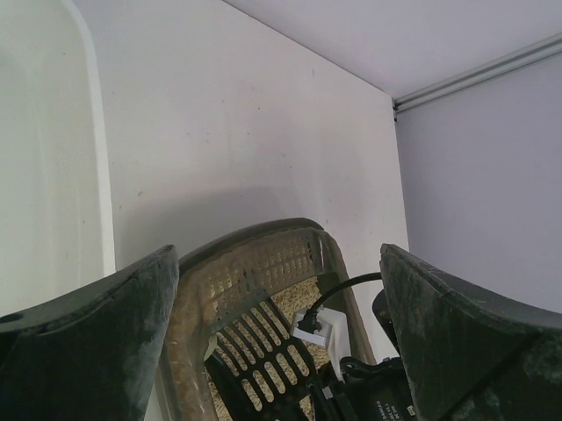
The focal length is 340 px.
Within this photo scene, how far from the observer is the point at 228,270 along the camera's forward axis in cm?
32.2

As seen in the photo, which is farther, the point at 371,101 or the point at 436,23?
the point at 371,101

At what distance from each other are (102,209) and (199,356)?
14.0cm

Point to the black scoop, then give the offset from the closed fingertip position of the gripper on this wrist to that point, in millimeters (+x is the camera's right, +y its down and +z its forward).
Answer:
(255, 346), offset (-27, 124, 208)

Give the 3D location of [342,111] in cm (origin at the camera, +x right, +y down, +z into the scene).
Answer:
(10.9, -18.6, 63.7)

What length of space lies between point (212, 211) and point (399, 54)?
489mm

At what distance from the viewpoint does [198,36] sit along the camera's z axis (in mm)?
427

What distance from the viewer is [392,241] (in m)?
0.699

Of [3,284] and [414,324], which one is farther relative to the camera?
[3,284]

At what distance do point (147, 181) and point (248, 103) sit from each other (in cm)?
19.3

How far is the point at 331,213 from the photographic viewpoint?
567 mm

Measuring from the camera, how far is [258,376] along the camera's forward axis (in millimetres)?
350

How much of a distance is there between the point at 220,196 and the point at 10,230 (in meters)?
0.207

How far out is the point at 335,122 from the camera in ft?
2.026

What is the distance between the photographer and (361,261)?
1.996ft

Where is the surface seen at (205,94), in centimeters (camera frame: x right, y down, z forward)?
(-9.6, -14.5, 42.2)

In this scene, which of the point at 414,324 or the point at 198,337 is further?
the point at 198,337

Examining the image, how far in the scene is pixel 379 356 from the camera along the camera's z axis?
606mm
